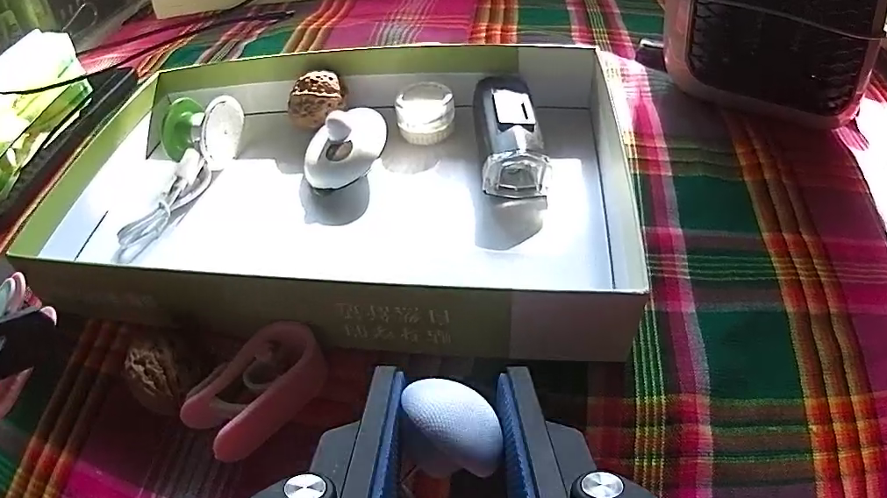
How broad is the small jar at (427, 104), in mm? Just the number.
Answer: 26
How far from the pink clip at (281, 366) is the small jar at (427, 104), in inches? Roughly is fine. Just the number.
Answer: 5
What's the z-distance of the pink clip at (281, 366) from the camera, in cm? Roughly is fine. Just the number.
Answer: 16
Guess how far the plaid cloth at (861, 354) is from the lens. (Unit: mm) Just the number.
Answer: 150
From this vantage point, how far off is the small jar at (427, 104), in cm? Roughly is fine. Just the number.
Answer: 24
